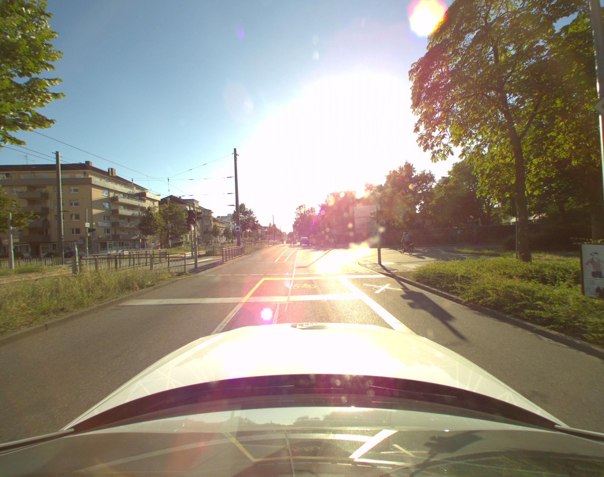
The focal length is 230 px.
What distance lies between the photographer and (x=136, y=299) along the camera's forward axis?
5.91 metres

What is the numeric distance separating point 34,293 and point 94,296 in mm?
1866

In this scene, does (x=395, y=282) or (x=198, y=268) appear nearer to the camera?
(x=395, y=282)

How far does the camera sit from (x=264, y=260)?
1599 centimetres

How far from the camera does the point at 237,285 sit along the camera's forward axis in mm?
7622

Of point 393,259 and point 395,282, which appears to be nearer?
point 395,282

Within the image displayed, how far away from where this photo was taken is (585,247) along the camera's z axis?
369 centimetres

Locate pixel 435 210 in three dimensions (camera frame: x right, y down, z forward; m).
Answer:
(35.86, -7.21, 62.63)

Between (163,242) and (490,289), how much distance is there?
273ft

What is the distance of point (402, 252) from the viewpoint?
2177cm

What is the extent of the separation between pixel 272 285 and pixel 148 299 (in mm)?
3444

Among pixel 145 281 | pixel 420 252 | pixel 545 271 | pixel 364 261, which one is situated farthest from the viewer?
pixel 420 252

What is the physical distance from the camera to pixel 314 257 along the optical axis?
59.1ft

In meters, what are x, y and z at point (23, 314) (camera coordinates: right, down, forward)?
(-5.55, 1.50, 4.44)

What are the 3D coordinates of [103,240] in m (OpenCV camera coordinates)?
(-42.77, 0.78, 47.61)

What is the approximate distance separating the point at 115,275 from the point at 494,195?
12580 millimetres

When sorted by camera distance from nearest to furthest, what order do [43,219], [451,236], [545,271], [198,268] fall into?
1. [545,271]
2. [198,268]
3. [451,236]
4. [43,219]

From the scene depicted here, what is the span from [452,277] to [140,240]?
191 ft

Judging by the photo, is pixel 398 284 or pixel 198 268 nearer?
pixel 398 284

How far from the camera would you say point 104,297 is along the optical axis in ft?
19.3

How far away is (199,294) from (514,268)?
29.1 ft

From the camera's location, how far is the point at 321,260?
1586 cm

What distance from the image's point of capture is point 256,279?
876 cm
